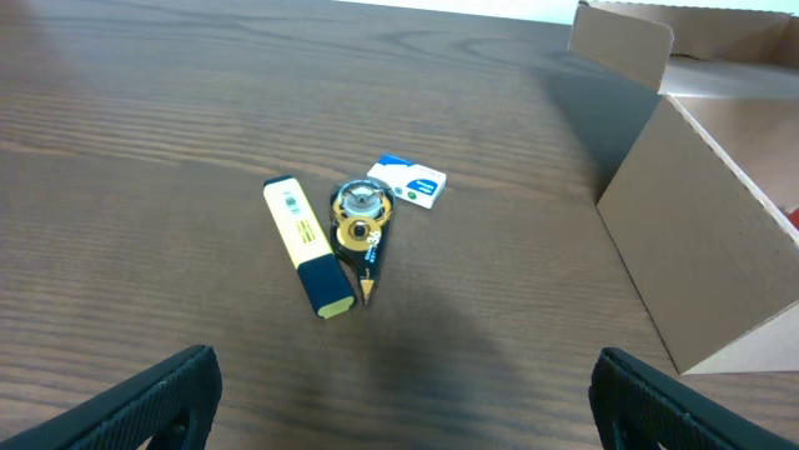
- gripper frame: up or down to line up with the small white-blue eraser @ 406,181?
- Down
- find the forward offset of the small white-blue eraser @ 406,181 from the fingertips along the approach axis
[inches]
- 8.4 in
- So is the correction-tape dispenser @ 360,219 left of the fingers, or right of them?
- Left
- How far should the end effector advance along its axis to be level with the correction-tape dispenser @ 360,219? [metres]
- 0.176 m
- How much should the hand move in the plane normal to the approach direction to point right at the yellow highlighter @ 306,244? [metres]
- Left 0.059 m / down 0.050 m
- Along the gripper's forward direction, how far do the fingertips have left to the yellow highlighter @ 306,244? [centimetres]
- 15.2 cm
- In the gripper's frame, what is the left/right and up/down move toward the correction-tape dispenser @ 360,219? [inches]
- Left 1.1 in / down 1.7 in
